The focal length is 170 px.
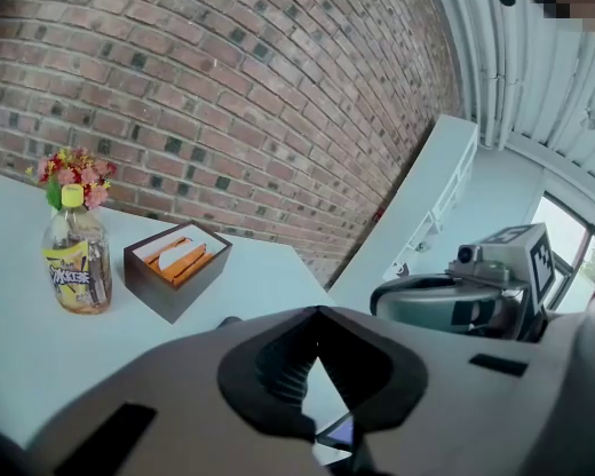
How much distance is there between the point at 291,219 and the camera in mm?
767

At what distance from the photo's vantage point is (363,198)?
0.946 metres

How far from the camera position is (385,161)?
850mm

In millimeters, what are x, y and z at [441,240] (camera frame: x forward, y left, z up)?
(1495, -1535, -60)

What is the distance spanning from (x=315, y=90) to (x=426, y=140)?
101.0 centimetres

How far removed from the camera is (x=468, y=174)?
1076 mm

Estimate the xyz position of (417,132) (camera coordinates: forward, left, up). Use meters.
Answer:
(0.833, -0.763, 0.681)

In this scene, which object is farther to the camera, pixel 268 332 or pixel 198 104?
pixel 198 104

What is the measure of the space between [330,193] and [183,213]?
612 millimetres

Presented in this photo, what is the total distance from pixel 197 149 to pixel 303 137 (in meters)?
0.358

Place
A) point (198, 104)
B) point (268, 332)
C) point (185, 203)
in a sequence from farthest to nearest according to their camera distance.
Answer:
point (185, 203)
point (198, 104)
point (268, 332)

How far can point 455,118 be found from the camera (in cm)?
67.2

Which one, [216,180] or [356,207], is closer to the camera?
[216,180]

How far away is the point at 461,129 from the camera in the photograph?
656 millimetres

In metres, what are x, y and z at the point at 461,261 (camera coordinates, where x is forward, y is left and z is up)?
(0.136, -0.172, -0.029)

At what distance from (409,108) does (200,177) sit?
108.1 centimetres

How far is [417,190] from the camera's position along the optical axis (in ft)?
2.882

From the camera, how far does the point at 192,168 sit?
45.8 centimetres

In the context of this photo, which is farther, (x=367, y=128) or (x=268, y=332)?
(x=367, y=128)

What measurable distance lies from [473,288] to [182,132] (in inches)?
24.96

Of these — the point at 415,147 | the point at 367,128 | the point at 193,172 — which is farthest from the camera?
the point at 415,147

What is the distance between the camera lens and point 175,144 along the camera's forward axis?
0.394 meters

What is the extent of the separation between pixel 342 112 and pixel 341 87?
98 millimetres
